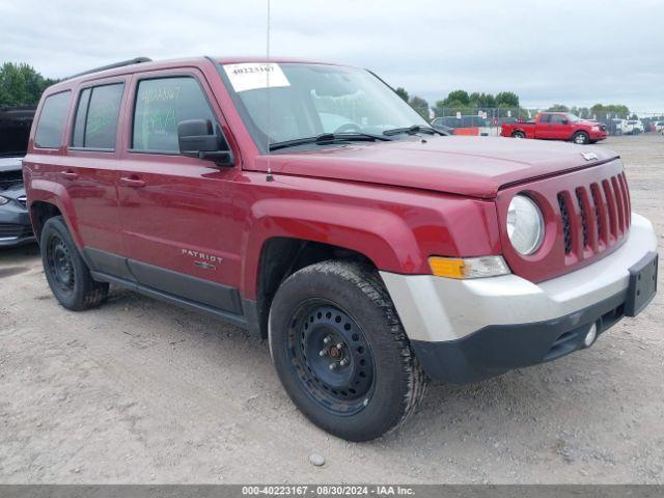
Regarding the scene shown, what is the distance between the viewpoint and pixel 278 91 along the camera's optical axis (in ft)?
11.5

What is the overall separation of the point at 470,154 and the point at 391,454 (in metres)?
1.50

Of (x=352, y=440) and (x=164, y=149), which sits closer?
(x=352, y=440)

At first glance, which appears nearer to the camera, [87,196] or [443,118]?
[87,196]

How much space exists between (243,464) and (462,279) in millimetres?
1351

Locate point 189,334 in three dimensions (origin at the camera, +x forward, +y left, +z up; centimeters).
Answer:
(441, 106, -64)

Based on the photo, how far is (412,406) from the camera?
8.84 feet

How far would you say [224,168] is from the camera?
3.24 metres

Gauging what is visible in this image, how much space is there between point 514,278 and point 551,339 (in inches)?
11.8

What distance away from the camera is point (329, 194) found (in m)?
2.73

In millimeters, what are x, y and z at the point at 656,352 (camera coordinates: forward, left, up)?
(3754, -2054, -654)

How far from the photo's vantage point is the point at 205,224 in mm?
3375

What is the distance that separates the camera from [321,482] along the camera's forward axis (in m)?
2.62

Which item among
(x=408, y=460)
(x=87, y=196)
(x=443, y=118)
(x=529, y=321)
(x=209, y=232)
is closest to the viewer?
(x=529, y=321)

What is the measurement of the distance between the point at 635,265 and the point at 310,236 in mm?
1580

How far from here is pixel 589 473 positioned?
2613mm

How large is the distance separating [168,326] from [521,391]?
2672 mm

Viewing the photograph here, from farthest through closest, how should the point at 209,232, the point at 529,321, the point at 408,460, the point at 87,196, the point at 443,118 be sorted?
the point at 443,118 → the point at 87,196 → the point at 209,232 → the point at 408,460 → the point at 529,321

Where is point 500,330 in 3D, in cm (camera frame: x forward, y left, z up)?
(235, -67, -32)

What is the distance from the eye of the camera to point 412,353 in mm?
2627

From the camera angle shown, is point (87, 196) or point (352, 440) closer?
point (352, 440)

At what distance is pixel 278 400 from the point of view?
3359mm

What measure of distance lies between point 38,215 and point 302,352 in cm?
342
